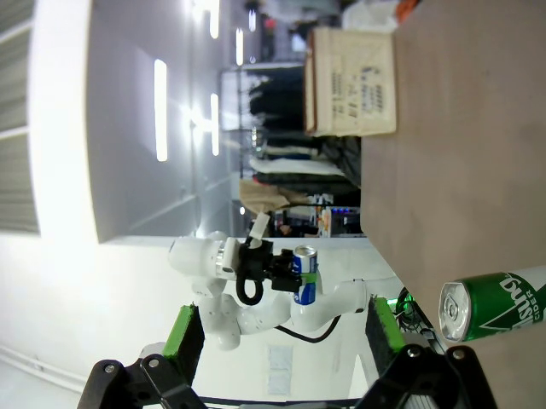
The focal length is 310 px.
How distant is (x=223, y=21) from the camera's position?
359.0cm

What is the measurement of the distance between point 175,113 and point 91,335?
2.389 meters

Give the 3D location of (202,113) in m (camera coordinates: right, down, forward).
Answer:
(-0.940, -1.247, 3.773)

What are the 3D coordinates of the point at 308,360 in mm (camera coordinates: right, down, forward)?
(231, 1062, 2034)

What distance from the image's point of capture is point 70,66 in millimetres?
1641

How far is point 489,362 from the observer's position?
0.952 ft

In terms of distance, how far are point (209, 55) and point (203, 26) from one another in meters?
0.429

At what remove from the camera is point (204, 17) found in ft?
11.478

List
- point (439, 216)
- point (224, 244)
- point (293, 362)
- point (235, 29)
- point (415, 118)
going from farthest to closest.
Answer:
point (235, 29) → point (293, 362) → point (224, 244) → point (415, 118) → point (439, 216)

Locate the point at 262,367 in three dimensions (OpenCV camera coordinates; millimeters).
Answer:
(-101, 1158, 2097)

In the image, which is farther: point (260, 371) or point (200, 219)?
point (200, 219)

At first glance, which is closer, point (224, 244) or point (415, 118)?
point (415, 118)

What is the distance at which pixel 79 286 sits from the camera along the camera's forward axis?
196.0 cm

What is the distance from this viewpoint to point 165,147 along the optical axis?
2986mm

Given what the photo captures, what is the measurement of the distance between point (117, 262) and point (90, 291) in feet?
1.283

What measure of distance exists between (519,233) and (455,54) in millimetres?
285

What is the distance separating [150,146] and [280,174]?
4.835 feet

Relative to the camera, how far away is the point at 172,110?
310.5 cm

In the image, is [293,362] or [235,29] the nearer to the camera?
[293,362]

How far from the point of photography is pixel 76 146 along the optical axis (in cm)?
175.1

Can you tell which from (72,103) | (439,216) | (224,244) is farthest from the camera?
(72,103)

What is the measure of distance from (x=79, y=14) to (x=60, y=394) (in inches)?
124.45

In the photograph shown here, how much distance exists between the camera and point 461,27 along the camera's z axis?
1.127ft
